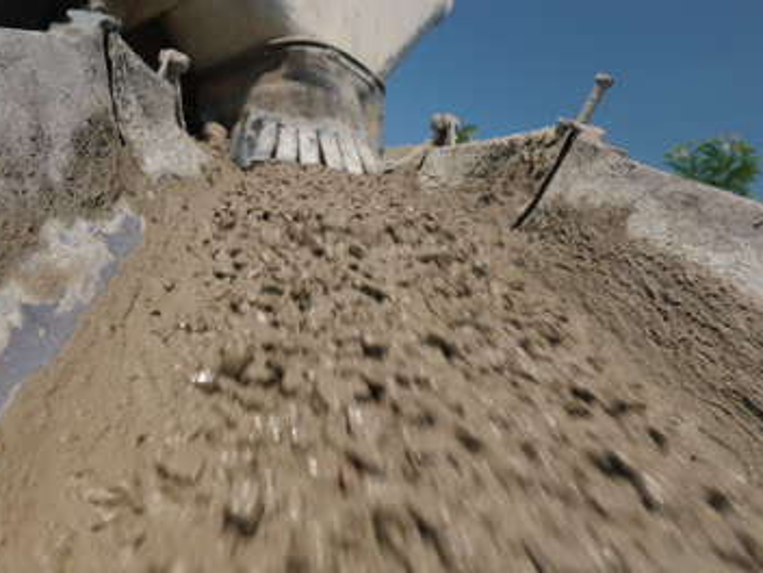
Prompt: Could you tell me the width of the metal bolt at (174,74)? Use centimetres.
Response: around 3.7 cm

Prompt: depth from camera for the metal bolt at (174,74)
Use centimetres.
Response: around 63.3 cm

